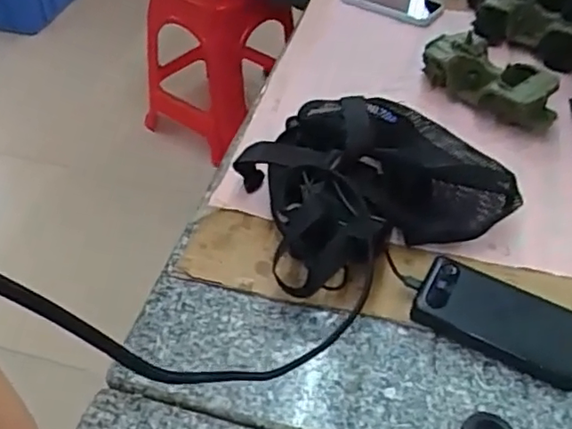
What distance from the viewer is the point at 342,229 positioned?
0.600m

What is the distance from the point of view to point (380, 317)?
0.601 m

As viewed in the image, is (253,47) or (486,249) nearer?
(486,249)

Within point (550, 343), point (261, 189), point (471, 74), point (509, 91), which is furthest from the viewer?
point (471, 74)

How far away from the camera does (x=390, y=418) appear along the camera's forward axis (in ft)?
1.724

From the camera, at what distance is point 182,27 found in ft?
5.966

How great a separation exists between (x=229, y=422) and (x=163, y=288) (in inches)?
6.20

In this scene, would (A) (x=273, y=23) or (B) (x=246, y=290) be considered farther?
(A) (x=273, y=23)

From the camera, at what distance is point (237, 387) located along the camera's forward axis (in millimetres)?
540

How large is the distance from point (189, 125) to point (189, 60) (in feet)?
0.988

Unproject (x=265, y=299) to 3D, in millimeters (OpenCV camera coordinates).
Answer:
(-20, 85, 609)

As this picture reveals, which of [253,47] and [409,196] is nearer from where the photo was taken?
[409,196]

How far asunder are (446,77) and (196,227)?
0.433 m

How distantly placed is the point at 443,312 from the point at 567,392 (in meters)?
0.129

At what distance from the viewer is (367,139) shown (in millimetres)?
654

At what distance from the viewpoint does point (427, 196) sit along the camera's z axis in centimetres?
66.0

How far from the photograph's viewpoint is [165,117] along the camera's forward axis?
2.009 m

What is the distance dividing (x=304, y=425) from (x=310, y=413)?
0.039 feet

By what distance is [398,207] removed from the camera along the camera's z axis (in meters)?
0.658

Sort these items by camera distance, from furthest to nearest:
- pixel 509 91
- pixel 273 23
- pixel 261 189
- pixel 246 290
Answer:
pixel 273 23
pixel 509 91
pixel 261 189
pixel 246 290

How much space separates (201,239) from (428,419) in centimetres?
29.3

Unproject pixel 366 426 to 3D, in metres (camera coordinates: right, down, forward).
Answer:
(0.069, 0.180, 0.520)

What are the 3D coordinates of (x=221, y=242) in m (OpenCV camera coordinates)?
(-0.069, 0.030, 0.653)
